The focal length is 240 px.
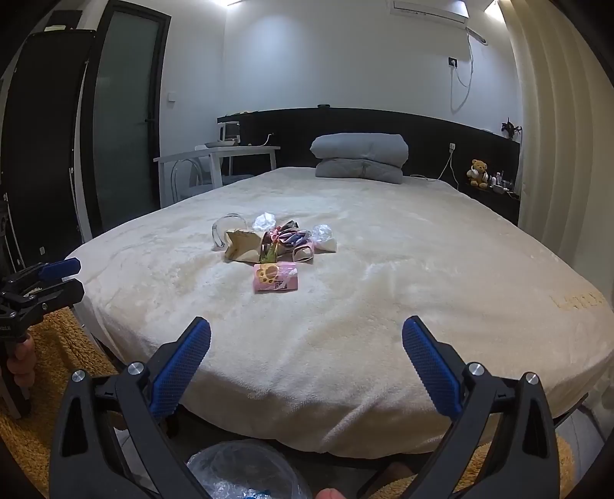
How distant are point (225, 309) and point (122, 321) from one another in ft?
0.639

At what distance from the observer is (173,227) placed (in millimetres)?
616

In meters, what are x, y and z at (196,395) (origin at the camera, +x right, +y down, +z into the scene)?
(-0.158, 0.207, 0.272)

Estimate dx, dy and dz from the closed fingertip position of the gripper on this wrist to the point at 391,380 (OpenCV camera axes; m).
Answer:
(0.089, 0.095, 0.079)

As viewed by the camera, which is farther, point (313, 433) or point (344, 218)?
point (344, 218)

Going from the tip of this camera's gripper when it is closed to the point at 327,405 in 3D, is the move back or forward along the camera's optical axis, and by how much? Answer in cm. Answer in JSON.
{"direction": "forward", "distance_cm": 8.0}

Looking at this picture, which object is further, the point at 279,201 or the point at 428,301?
the point at 279,201

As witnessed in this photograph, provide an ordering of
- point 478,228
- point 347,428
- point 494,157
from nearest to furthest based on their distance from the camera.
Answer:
point 347,428 → point 478,228 → point 494,157

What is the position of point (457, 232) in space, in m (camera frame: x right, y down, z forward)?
(0.391, -0.057, 0.509)

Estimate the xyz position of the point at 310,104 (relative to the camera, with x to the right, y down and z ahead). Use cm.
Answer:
(5.4, -136.1, 183.6)

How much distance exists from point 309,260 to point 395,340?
0.668 ft

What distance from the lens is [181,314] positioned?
310 mm

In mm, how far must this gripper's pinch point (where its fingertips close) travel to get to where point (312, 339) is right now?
148

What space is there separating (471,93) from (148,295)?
254.7 cm

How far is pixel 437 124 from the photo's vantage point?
5.070 ft

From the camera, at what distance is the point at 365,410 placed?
200 mm

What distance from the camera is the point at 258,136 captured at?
2.047 meters

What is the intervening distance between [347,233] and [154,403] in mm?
499

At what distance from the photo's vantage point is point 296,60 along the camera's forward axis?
5.492 feet

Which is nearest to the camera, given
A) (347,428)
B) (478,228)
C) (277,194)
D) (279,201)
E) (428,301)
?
(347,428)

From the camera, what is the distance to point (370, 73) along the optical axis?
5.137ft

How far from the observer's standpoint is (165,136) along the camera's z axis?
1.467 m

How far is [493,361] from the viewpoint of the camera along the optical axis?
187mm

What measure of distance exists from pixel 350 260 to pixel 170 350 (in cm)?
35.2

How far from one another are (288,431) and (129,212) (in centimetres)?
167.9

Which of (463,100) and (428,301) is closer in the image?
(428,301)

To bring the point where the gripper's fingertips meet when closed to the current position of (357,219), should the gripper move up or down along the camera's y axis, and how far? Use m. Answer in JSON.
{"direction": "up", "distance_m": 0.129}
